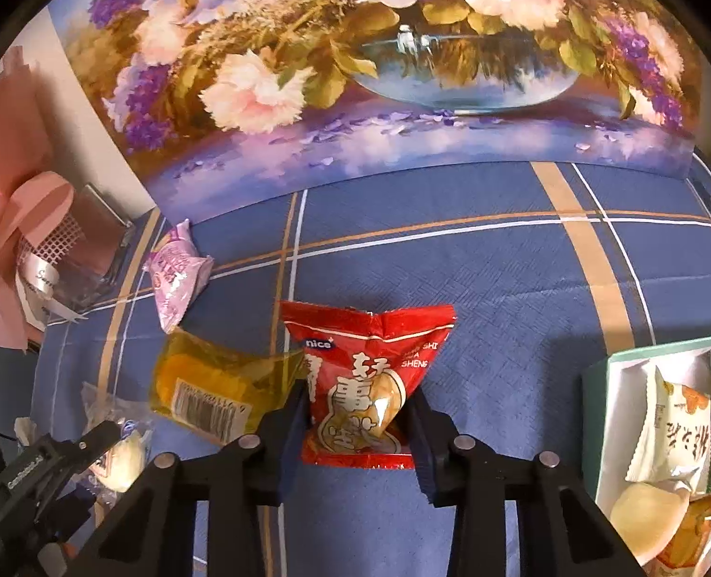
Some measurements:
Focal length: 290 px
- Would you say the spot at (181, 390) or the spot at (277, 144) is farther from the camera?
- the spot at (277, 144)
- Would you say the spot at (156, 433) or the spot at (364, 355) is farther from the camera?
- the spot at (156, 433)
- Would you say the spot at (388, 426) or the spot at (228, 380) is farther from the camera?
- the spot at (228, 380)
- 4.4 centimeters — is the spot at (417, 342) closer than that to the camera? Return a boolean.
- false
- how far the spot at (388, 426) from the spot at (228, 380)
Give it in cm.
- 8.3 centimeters
